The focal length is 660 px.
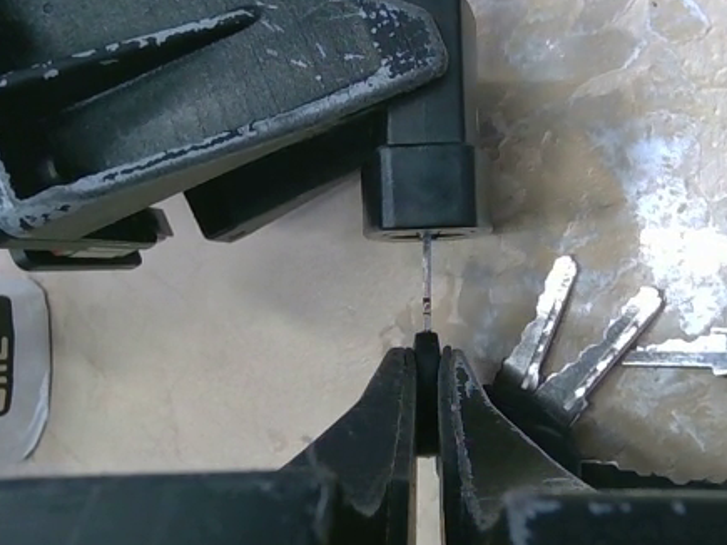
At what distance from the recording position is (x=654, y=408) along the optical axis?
13.7cm

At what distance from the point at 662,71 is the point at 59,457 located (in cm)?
32.0

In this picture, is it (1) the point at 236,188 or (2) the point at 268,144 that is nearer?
(2) the point at 268,144

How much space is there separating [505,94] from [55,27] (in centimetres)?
10.6

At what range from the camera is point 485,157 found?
134mm

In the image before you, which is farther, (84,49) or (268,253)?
(268,253)

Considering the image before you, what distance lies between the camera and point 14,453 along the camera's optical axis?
349 millimetres

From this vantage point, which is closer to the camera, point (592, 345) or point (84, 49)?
point (84, 49)

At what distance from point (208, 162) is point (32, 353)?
0.901 feet

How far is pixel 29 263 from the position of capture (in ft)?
0.469

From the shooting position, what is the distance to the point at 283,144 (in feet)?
0.414

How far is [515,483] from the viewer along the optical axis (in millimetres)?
74

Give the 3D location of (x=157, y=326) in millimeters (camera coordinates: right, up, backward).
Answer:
(-85, -23, -285)

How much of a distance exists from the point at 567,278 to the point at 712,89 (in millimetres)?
53

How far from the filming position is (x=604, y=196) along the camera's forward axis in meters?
0.151

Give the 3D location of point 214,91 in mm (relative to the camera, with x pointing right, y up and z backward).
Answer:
(-27, 33, -124)

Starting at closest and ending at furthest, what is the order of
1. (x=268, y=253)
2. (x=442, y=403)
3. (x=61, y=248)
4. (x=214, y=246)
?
(x=442, y=403) < (x=61, y=248) < (x=268, y=253) < (x=214, y=246)

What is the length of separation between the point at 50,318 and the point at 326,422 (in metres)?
0.218

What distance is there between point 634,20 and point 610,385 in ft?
0.284

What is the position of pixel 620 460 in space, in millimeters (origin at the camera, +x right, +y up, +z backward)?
(57, -42, -141)

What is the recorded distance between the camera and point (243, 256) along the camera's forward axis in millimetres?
250

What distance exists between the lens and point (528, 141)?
16.8cm

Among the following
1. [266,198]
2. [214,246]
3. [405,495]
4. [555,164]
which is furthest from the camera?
[214,246]
